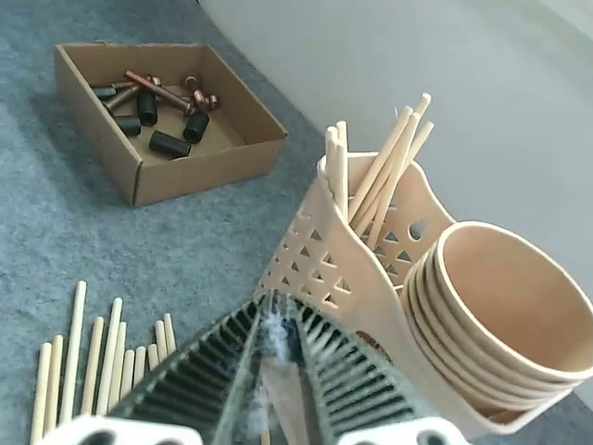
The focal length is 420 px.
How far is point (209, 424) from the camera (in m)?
0.079
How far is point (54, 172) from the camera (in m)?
0.331
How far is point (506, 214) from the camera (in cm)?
40.8
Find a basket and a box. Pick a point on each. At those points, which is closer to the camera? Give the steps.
Basket: pixel (324, 251), depth ≈ 21.3 cm
Box: pixel (214, 162), depth ≈ 35.6 cm
Comparison: 21.3 < 35.6
Answer: basket
